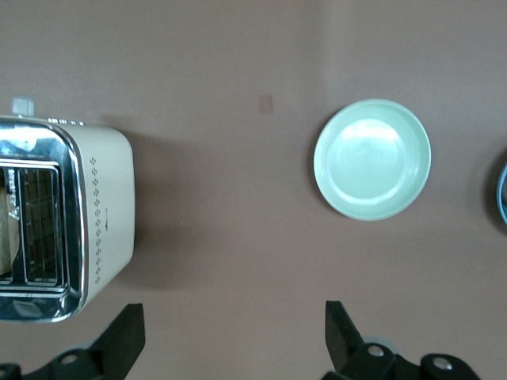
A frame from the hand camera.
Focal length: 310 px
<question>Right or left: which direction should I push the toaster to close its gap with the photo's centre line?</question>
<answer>right</answer>
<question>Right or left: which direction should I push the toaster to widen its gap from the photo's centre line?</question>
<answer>left</answer>
